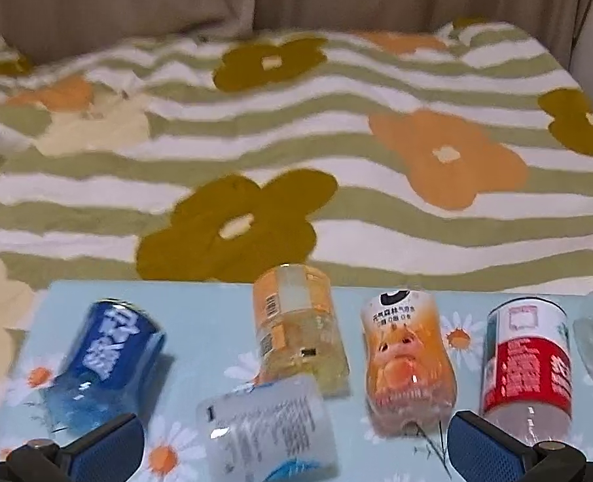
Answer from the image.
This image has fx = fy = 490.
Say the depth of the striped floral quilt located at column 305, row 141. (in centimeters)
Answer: 81.5 cm
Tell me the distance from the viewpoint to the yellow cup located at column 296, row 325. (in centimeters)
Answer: 31.2 cm
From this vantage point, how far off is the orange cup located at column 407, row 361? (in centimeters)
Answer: 28.9 cm
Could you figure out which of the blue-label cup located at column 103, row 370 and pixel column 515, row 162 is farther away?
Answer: Pixel column 515, row 162
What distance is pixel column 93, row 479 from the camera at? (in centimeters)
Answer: 10.3 cm
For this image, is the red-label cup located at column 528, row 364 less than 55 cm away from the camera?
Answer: Yes
